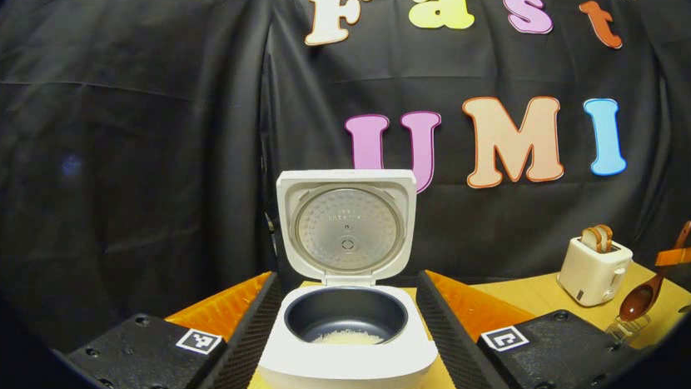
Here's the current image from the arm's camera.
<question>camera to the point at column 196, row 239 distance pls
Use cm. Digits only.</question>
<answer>68.2</answer>
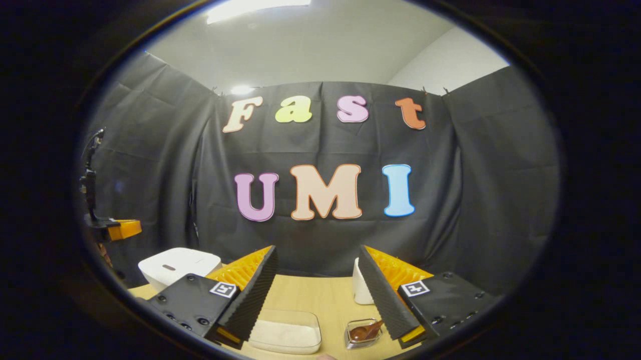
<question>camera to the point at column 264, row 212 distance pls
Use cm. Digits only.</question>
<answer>86.4</answer>
